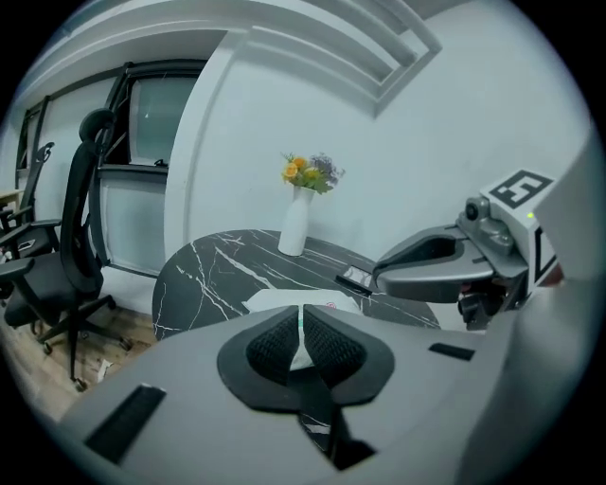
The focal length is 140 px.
- How far from the camera would you say the point at column 319, row 217 is? No need to be exact.
- About 33in.
- How far from the camera would you say the point at column 278, row 111 is? No need to be exact.
- About 23in.
- How far from the camera would you say the point at column 279, row 298 is? No need to be exact.
- About 8in.
- How far from the camera would you say the point at column 221, row 188 is? No need to be exact.
- About 25in.
